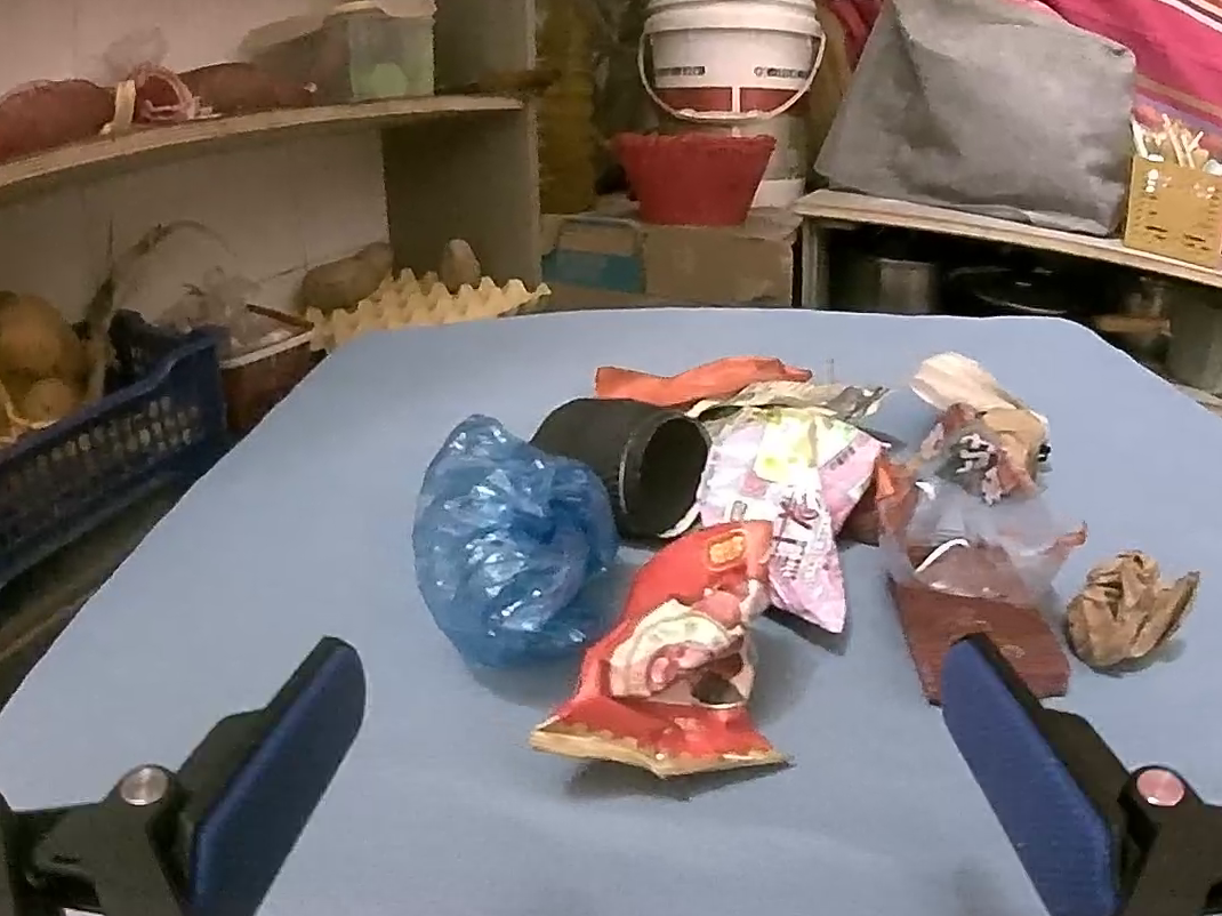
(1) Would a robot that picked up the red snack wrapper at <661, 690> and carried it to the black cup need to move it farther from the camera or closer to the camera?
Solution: farther
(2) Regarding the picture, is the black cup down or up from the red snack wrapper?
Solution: up
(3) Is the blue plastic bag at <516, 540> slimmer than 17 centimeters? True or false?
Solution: true
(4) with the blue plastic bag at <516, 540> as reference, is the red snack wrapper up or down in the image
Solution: down
